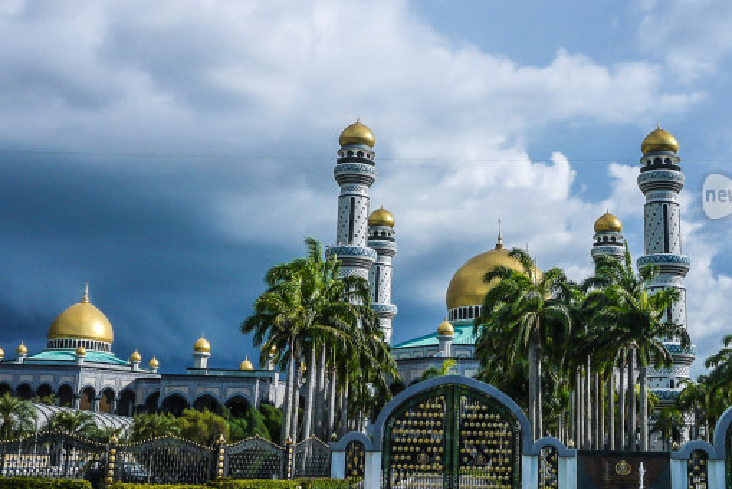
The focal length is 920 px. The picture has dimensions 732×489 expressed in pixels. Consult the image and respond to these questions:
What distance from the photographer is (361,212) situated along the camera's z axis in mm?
66497

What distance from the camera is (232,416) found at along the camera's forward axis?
7935cm

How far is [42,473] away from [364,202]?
133 feet

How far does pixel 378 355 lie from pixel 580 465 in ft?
62.6

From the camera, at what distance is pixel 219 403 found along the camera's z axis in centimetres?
8003

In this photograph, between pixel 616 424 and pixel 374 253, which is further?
pixel 374 253

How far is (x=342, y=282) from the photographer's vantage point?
40.1 metres

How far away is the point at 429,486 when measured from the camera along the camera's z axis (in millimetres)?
30748

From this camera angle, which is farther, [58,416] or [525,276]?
[58,416]

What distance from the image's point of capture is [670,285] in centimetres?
6391

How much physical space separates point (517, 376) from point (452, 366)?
18.7 metres

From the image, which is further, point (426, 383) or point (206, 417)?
point (206, 417)

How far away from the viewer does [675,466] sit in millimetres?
27468

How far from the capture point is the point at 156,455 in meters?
27.8

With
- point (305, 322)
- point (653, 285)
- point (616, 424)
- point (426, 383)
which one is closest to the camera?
point (426, 383)

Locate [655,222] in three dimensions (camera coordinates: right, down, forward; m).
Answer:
(21.15, -1.61, 65.60)

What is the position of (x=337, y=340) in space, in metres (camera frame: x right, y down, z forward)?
(-1.14, 3.89, 38.01)

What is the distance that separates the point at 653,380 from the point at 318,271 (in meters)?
37.0

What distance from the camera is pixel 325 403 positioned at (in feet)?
159

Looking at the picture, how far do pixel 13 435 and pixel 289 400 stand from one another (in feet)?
79.3

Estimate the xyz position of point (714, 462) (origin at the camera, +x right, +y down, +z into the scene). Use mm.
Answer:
(10633, 6668, 27589)

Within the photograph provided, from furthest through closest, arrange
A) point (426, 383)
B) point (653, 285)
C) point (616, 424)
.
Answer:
point (653, 285)
point (616, 424)
point (426, 383)

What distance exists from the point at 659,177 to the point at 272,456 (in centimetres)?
4443
